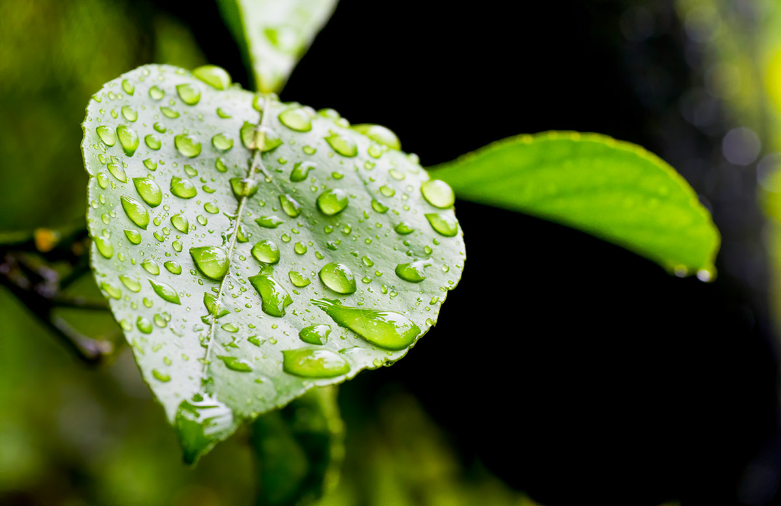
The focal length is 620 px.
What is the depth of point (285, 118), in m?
0.08
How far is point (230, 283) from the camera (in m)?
0.06
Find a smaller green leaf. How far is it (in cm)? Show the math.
Location: (593, 195)
Edge pixels: (431, 167), (717, 230)
Apparent span = √((717 - 431)² + (230 - 167)²) = 293 px
Physical span ≈ 4.4 cm
Distance = focal length · physical span / apparent span = 620 · 4.4 / 293 = 9.3 cm
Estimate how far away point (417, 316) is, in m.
0.06
